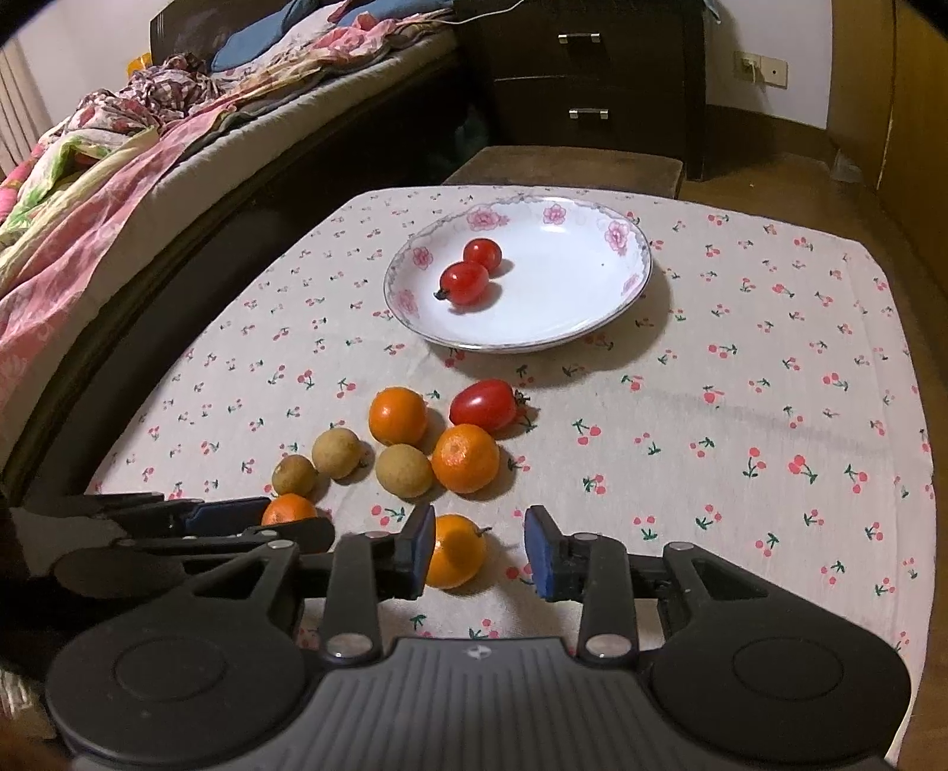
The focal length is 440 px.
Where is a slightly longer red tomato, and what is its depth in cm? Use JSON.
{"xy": [489, 402], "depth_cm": 23.4}
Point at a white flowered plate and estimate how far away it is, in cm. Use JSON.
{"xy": [577, 263], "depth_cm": 31.6}
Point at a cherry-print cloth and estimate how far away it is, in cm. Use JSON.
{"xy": [745, 416], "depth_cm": 21.8}
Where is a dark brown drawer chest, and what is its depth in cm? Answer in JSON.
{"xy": [584, 73], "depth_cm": 77.1}
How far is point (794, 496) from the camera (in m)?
0.184
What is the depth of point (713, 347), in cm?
25.1
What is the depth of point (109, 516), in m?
0.146
